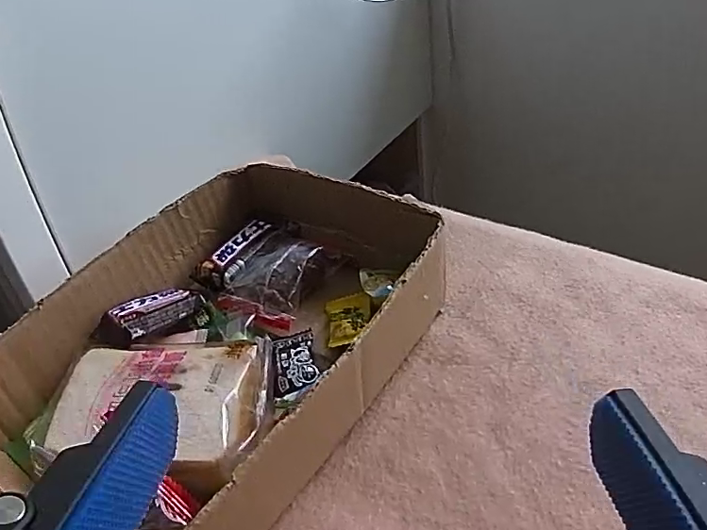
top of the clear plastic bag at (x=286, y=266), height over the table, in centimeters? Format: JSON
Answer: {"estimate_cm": 3.3}
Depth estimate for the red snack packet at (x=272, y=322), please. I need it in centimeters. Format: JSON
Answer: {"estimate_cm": 32.3}
